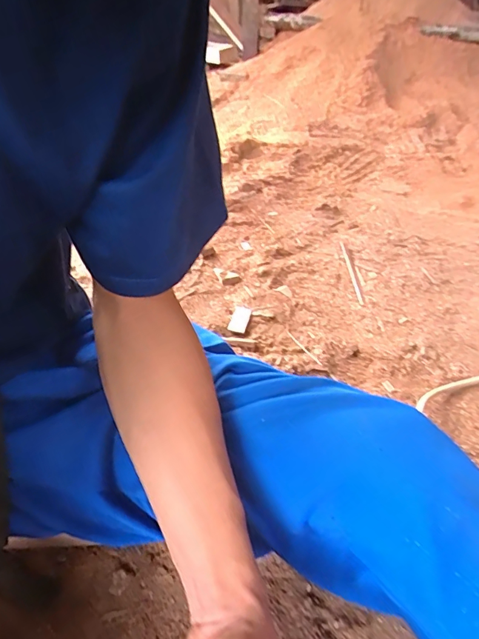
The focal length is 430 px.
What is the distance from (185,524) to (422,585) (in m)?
0.180

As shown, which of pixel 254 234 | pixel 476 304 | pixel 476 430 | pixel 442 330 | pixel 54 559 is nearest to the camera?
pixel 54 559

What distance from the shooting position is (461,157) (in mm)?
1474

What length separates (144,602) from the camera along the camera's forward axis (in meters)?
0.410

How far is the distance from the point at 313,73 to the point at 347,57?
0.516 feet

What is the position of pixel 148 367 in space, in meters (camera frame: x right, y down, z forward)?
(-0.068, 0.036, 0.321)

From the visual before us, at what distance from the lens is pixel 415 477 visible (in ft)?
1.057

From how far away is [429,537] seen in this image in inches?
12.25

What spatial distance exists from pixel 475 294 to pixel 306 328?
37.1 cm

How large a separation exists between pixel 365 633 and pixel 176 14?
0.498m

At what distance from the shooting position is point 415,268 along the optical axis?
0.898 meters

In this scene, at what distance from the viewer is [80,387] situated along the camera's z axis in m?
0.350

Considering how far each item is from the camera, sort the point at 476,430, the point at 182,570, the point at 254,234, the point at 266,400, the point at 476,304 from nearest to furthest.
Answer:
the point at 182,570
the point at 266,400
the point at 476,430
the point at 476,304
the point at 254,234

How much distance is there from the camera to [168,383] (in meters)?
0.317

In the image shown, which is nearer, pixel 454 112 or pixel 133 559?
pixel 133 559

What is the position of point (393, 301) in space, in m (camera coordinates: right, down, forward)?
(0.287, -0.033, 0.800)

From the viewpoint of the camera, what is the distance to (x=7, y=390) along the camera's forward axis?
0.310 m

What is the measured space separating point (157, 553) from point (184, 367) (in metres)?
0.241

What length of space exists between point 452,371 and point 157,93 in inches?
23.75

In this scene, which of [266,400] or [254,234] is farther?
[254,234]

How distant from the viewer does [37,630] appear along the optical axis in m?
0.388

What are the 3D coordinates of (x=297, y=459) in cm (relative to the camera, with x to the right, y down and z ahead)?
(4.6, 11.2, 34.2)
